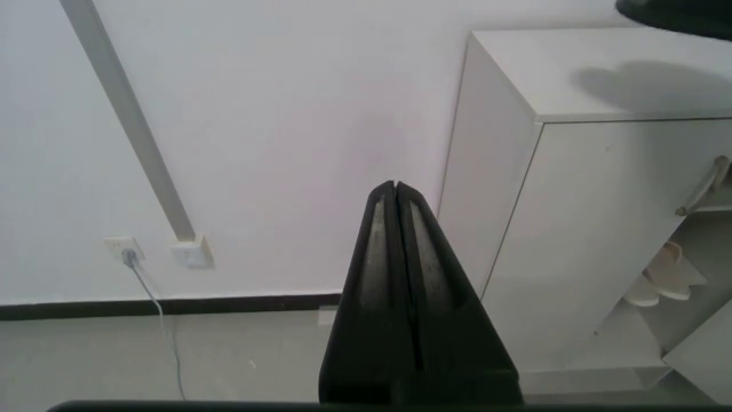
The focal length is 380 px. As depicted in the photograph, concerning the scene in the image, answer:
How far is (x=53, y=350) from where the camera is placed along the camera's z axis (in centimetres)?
99.2

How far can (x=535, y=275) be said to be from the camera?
0.549 m

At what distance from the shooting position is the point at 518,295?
0.584 metres

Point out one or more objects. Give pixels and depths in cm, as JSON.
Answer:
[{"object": "cabinet", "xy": [573, 229], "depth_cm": 48.2}]

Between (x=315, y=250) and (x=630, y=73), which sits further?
(x=315, y=250)

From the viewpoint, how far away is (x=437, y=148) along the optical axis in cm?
72.5

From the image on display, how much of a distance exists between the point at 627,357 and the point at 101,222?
1.207 meters

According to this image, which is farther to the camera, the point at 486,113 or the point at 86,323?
the point at 86,323

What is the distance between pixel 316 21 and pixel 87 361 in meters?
1.022

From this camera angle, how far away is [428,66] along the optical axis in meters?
0.616

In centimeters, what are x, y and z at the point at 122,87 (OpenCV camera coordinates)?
(-39.2, -20.0, 60.8)

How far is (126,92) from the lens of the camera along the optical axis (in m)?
0.614

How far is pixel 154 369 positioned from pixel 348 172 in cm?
72.7

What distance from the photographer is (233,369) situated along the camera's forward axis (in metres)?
0.960

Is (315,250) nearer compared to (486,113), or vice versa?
(486,113)

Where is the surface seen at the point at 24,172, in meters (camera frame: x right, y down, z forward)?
(-0.655, -0.074, 0.722)

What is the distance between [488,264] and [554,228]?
0.337 ft

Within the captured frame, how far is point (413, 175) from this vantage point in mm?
764
